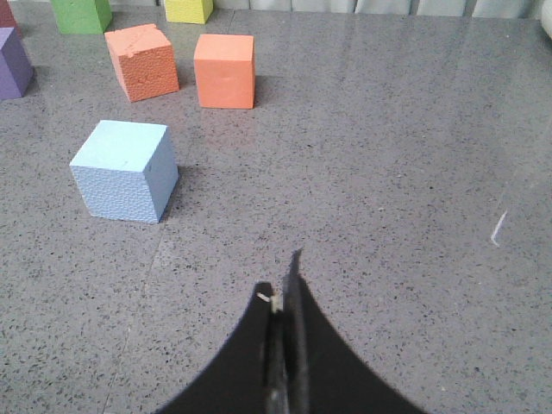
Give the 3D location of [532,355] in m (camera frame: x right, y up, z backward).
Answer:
(0.172, -0.105, -0.284)

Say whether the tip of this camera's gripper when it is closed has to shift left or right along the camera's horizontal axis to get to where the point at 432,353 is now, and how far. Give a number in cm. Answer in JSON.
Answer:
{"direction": "right", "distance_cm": 10.3}

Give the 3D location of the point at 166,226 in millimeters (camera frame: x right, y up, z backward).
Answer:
(-92, -25, -364)

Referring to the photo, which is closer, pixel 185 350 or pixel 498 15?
pixel 185 350

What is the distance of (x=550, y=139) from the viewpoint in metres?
0.457

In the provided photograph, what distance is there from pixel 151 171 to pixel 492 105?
399 millimetres

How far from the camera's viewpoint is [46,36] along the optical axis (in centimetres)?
61.9

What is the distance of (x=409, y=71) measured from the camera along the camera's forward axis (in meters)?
0.559

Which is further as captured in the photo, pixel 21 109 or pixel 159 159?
pixel 21 109

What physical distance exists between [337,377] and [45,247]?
337 millimetres

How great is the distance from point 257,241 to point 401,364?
14.1cm

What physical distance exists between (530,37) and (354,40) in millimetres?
264

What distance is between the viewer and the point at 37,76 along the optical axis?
0.538 metres

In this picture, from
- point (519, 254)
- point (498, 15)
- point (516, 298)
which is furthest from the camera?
point (498, 15)

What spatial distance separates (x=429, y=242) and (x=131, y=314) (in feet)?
0.786

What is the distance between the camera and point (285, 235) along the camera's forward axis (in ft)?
1.169

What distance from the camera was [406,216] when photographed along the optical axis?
14.68 inches

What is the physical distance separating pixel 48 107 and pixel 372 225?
1.261 feet

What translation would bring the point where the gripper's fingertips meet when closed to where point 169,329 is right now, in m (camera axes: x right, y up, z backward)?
(-0.075, -0.059, -0.179)

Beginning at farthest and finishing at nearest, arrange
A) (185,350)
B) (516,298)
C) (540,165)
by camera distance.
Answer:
1. (540,165)
2. (516,298)
3. (185,350)

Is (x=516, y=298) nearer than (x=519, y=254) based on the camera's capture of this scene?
Yes

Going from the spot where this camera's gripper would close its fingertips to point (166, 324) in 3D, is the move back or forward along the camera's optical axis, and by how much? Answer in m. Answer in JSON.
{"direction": "forward", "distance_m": 0.181}

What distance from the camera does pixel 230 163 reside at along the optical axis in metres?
0.424

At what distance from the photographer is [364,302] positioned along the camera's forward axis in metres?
0.312

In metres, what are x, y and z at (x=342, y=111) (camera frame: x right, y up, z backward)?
(0.080, 0.099, -0.491)

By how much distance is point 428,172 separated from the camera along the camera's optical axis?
1.367 feet

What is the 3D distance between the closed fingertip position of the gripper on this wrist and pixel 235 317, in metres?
0.195
